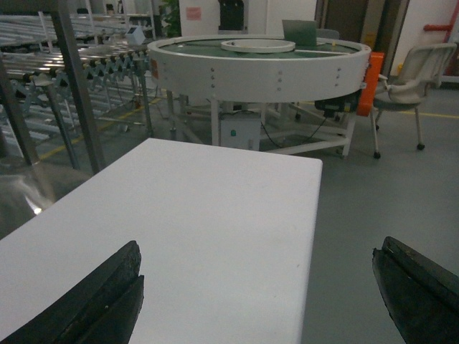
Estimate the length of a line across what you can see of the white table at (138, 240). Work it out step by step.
Real size: about 50.2 cm
Endpoints: (5, 237), (312, 246)
Size in pixels = sqrt((312 - 5)^2 + (246 - 237)^2) = 307 px
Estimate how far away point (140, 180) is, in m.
0.644
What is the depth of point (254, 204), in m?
0.564
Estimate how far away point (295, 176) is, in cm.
65.5
